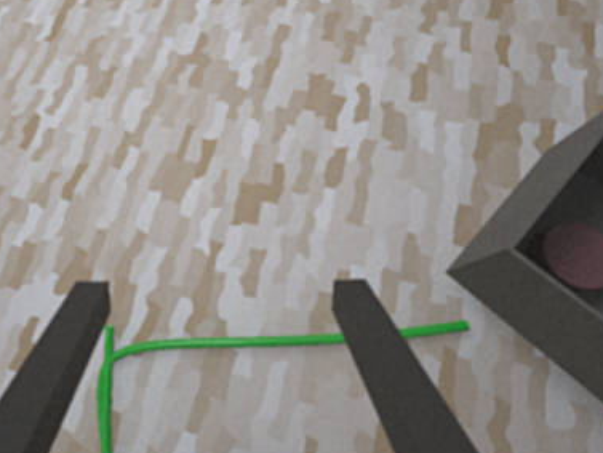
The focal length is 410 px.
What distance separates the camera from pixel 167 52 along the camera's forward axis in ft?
1.079

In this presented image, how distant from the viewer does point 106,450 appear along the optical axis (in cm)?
25.7

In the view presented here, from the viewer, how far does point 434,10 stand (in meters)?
0.348

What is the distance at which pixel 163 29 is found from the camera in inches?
13.16

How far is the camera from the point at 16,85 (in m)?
0.315

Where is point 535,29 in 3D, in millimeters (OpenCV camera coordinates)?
(184, -164, 346)

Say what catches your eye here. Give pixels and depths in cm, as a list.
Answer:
- cylinder [575,256]: 28.1 cm

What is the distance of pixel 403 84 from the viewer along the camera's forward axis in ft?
1.082

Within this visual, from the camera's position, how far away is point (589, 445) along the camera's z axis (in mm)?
282

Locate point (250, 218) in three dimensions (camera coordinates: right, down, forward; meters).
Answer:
(-0.041, -0.009, 0.299)

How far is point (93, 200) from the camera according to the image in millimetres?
296
